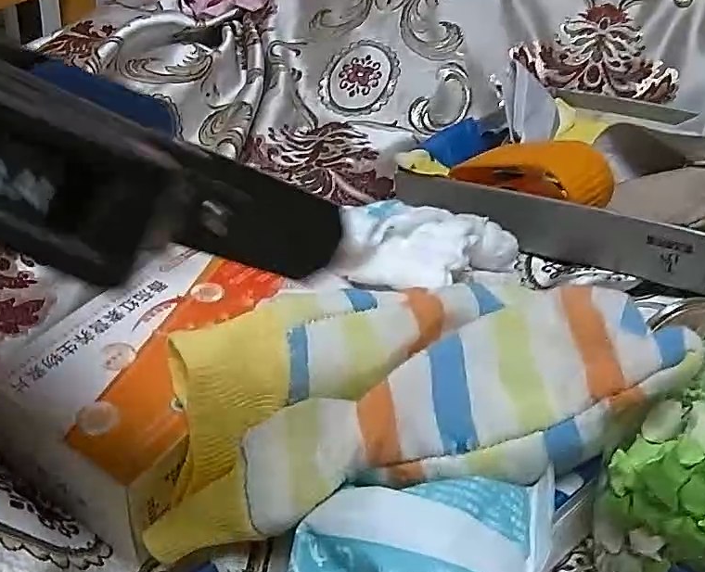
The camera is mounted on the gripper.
Depth of pixel <35, 215> from the viewer? Answer: 9.4 cm
Depth of pixel <17, 374> from the viewer? Answer: 21.9 cm
Depth of pixel <516, 141> from the viewer? Answer: 41.4 cm
Depth of pixel <440, 521> from the viewer? Answer: 16.3 cm
